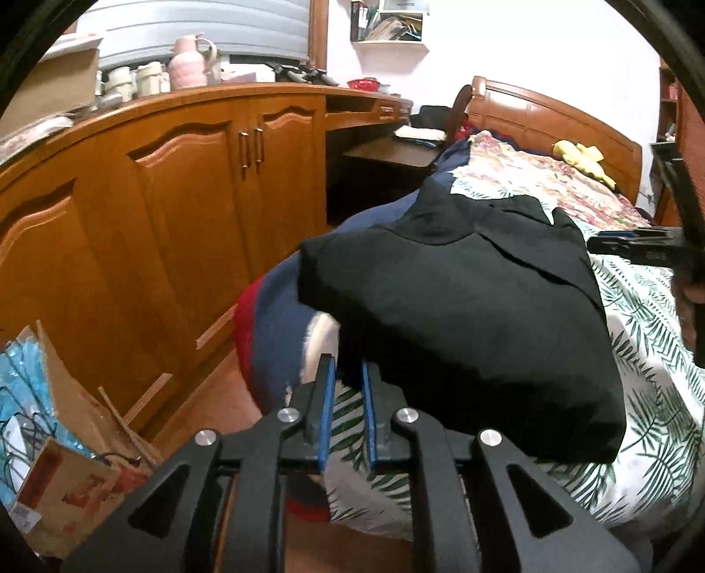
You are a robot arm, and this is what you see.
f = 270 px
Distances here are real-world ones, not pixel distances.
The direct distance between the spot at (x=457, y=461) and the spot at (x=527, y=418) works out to 7.5cm.
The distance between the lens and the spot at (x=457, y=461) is 6.1cm.
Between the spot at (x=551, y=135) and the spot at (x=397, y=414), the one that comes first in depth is the spot at (x=397, y=414).
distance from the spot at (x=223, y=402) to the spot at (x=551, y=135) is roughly 226.7cm
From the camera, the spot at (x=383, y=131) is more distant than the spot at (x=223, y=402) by 79.9cm.
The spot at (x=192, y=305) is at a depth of 60.8cm.
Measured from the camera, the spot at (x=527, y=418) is 10.4cm away.
